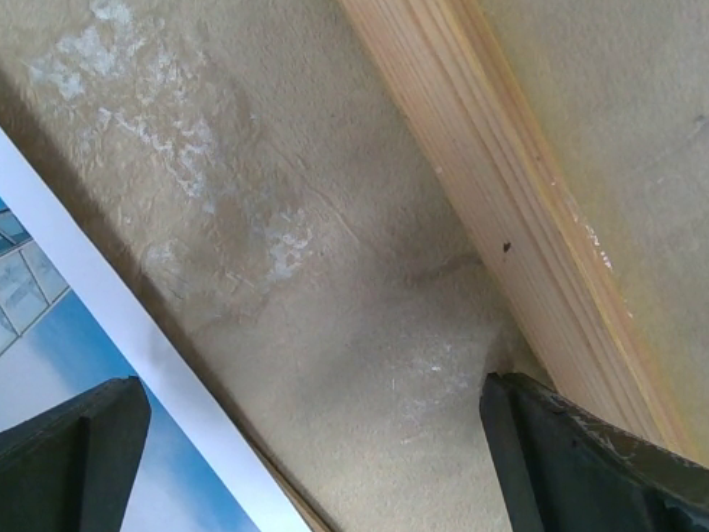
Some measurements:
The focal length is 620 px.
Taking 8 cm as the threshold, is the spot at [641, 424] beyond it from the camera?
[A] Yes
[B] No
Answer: [A] Yes
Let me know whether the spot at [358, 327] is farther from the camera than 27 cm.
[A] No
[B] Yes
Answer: [A] No
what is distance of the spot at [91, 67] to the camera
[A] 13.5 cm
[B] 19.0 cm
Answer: [A] 13.5 cm
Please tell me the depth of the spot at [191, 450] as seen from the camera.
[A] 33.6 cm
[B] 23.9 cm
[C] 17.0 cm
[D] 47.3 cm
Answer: [C] 17.0 cm
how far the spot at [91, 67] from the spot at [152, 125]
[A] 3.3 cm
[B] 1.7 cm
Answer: [B] 1.7 cm
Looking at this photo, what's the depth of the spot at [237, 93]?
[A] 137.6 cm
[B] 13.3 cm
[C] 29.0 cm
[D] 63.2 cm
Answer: [B] 13.3 cm
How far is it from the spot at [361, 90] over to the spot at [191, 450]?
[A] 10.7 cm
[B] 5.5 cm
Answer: [A] 10.7 cm
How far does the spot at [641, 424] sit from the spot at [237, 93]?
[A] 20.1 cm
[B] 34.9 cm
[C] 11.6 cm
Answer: [C] 11.6 cm
